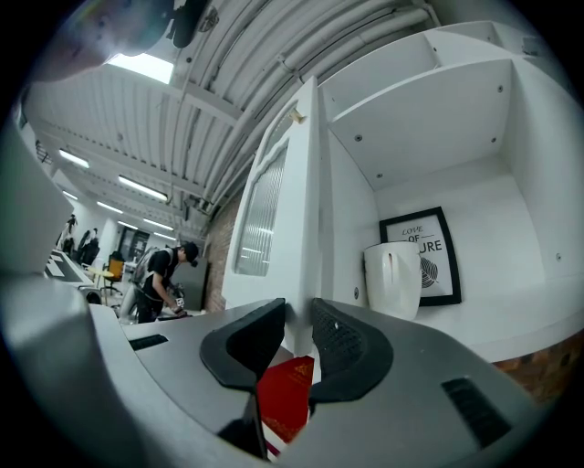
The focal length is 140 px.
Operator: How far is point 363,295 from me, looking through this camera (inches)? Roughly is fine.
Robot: 7 inches.
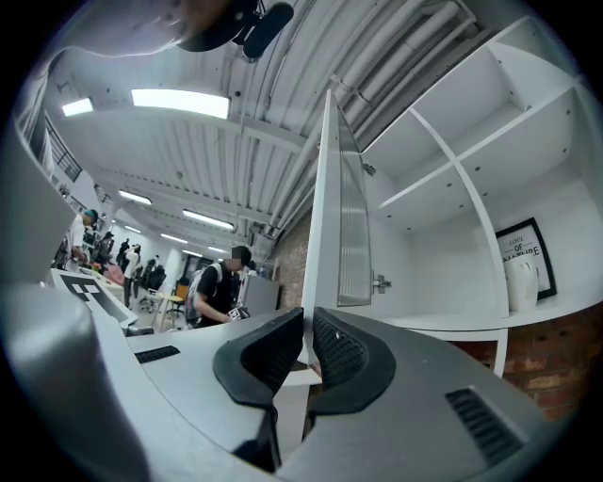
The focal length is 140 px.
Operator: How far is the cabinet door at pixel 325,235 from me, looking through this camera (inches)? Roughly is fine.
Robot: 5 inches.
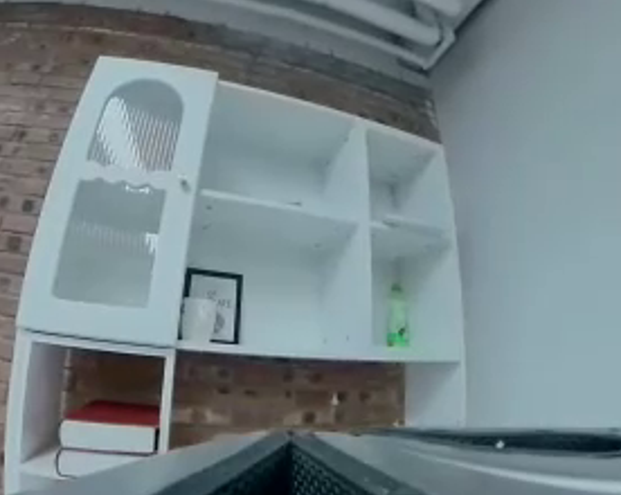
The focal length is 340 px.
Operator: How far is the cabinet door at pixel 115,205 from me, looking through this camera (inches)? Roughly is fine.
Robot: 24 inches.
